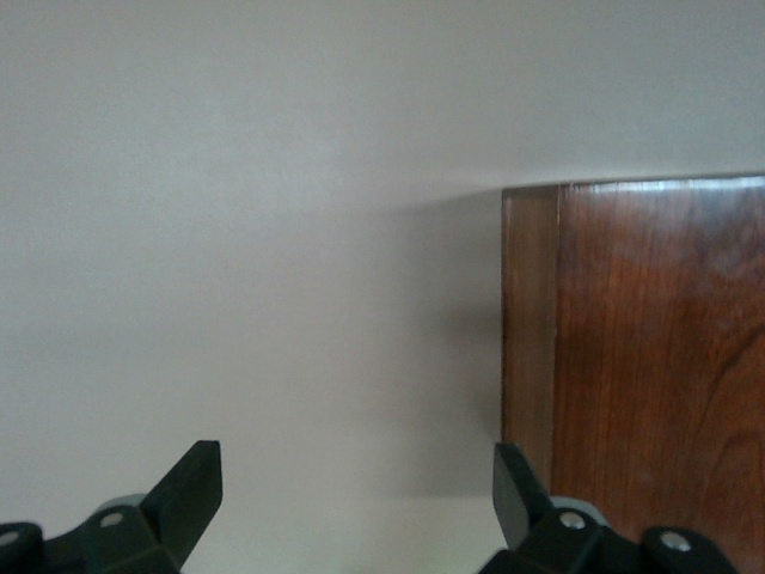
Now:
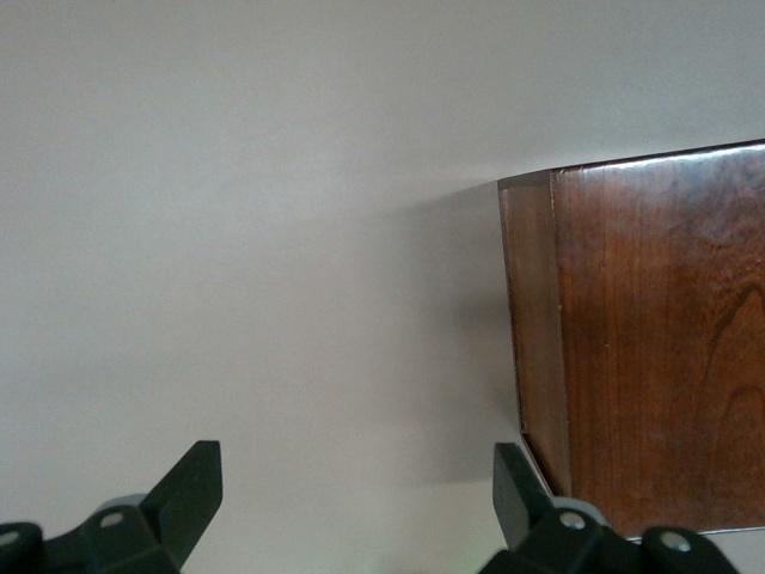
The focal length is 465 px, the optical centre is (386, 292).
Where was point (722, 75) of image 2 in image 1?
[746, 101]
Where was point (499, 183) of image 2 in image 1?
[503, 192]
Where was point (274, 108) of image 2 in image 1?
[274, 90]
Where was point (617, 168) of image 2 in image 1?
[631, 188]
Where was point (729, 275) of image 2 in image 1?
[739, 314]
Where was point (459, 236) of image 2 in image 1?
[456, 243]
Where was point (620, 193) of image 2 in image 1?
[632, 216]
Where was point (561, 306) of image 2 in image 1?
[557, 331]
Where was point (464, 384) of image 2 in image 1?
[447, 397]
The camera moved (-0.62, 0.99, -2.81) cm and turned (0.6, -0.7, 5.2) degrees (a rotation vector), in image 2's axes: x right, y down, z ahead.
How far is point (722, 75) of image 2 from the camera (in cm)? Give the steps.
In image 1: (746, 101)
Lens distortion: small
Corrected for the turn = (746, 101) rotated by (-0.6, 0.7, -5.2) degrees = (735, 73)
Disparity in x = 735 - 722 = 13 px
Pixels from centre = 735 - 386 = 349 px
Depth = (focal length × move right - pixels from centre × move ahead) / disparity = (465 × (-0.62) - 349 × (-2.81)) / 13 = (-288.3 - (-980.69)) / 13 = 692.39 / 13 = 53.3 cm
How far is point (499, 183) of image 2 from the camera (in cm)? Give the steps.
In image 1: (503, 192)
Lens distortion: small
Corrected for the turn = (503, 192) rotated by (-0.6, 0.7, -5.2) degrees = (499, 186)
Disparity in y = 186 - 183 = 3 px, too small to triangulate
Depth by eye ≈ 57.0 cm
